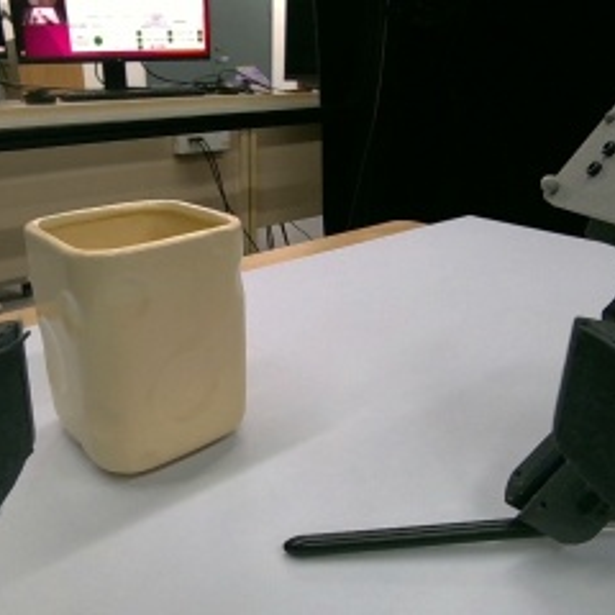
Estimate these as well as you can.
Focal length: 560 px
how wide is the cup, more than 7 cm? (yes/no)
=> Yes.
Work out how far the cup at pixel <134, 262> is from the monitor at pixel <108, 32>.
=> 177.0 cm.
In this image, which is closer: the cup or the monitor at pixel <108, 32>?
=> The cup.
